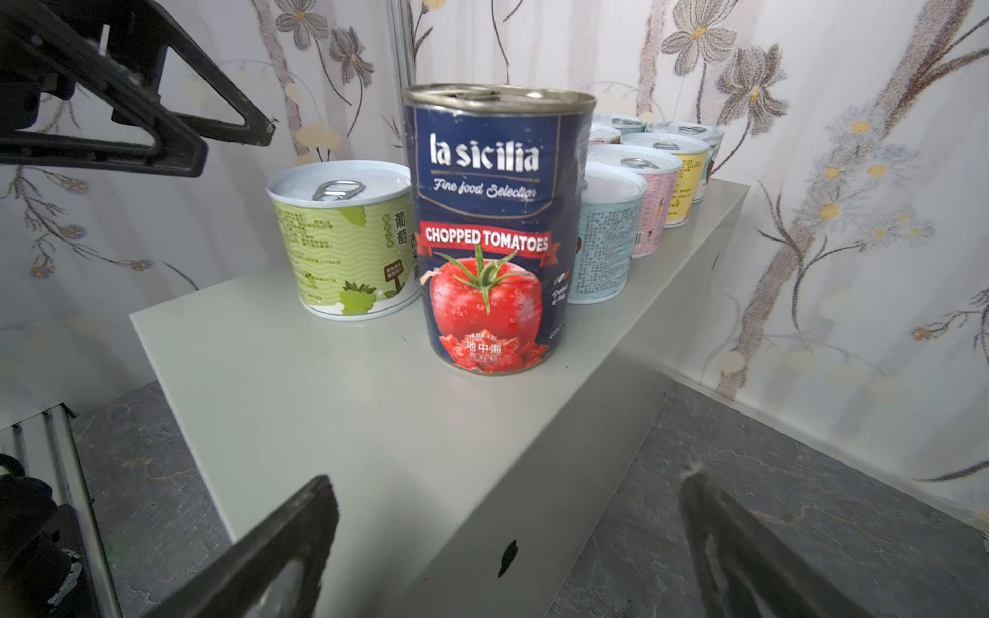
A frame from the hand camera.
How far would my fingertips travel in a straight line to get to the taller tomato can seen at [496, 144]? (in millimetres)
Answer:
98mm
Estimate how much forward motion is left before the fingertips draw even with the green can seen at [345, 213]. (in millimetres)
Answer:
101mm
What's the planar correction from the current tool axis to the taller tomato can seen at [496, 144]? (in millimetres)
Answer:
left by 2mm and up by 78mm
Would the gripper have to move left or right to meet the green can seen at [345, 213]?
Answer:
left
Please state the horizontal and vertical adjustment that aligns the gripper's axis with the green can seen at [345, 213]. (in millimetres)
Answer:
left by 74mm and up by 47mm
